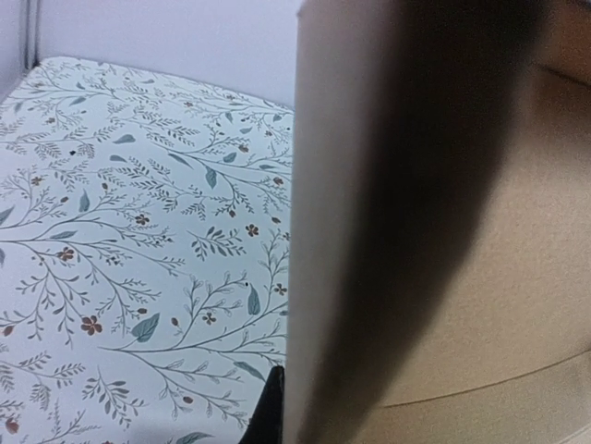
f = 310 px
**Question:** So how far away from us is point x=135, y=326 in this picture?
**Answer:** 24.0 cm

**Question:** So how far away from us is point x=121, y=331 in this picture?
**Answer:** 23.2 cm

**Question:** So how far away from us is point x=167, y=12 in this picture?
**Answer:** 42.0 cm

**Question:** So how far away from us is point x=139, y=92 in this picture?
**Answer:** 44.2 cm

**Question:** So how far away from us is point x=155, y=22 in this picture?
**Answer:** 42.9 cm

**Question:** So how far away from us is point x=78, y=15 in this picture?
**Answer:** 37.5 cm

